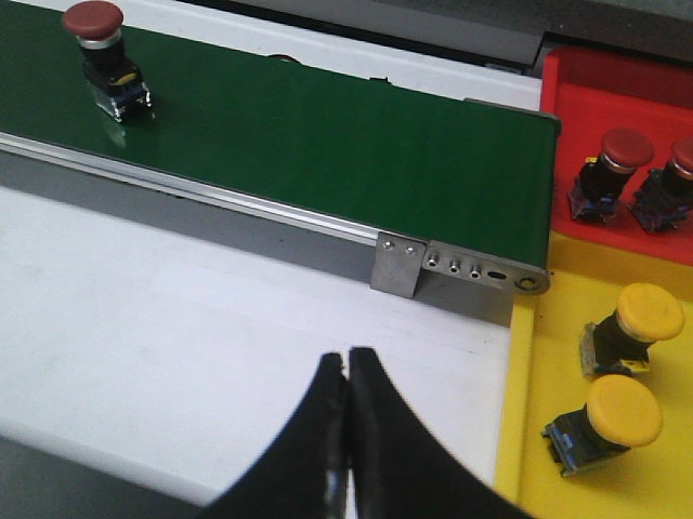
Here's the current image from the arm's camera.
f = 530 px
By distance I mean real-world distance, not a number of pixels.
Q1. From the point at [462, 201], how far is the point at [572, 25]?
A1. 10.3 in

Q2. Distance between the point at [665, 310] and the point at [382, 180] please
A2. 7.6 in

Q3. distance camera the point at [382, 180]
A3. 14.9 in

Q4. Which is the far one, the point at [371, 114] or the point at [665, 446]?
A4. the point at [371, 114]

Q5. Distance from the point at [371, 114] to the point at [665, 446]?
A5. 12.0 in

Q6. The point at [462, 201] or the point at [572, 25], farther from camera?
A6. the point at [572, 25]

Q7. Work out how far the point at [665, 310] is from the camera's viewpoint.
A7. 12.4 in

